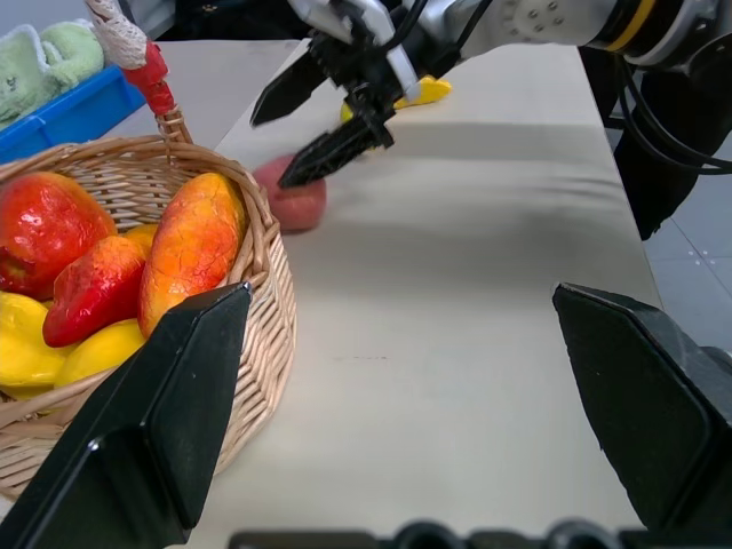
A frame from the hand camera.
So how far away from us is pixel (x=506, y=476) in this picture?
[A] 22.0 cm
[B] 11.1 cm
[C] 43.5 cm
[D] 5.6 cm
A
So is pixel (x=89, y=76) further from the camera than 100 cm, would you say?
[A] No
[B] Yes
A
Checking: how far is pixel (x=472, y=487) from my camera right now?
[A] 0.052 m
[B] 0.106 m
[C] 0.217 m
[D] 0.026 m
C
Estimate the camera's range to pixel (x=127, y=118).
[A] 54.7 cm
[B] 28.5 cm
A
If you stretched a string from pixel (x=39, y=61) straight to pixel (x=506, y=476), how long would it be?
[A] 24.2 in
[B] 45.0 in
A
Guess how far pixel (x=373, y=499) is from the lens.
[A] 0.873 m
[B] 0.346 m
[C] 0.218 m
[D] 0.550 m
C
